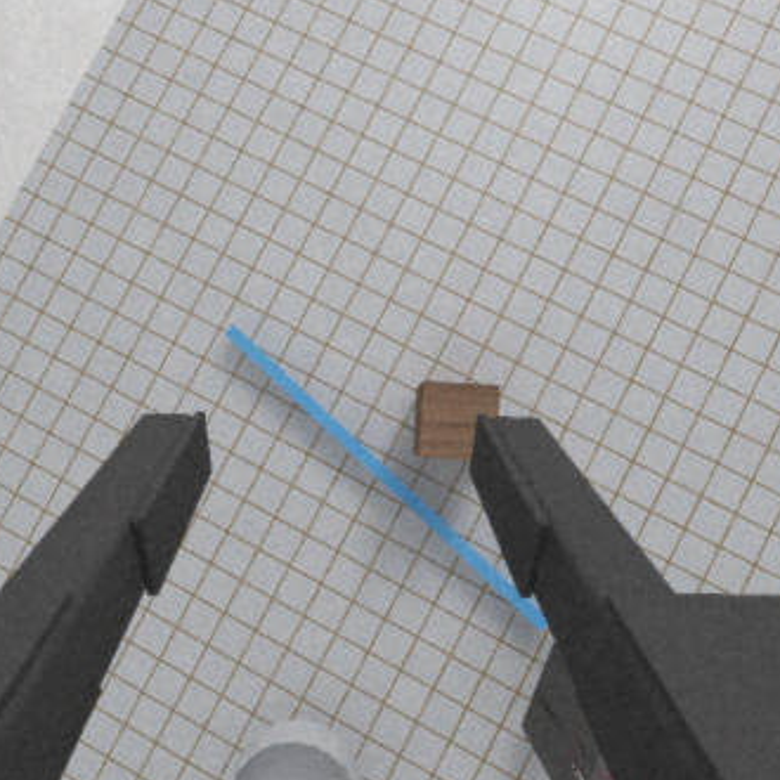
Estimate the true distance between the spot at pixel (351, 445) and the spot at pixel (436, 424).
6.5 centimeters
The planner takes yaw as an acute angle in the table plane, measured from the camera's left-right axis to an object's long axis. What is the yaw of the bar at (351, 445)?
43°
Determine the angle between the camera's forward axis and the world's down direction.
7°
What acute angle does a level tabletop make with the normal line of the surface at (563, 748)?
0°
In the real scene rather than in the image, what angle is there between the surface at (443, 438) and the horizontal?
0°
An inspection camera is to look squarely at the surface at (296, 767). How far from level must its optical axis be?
90°
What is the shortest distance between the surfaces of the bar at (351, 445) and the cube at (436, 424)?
1.9 centimeters
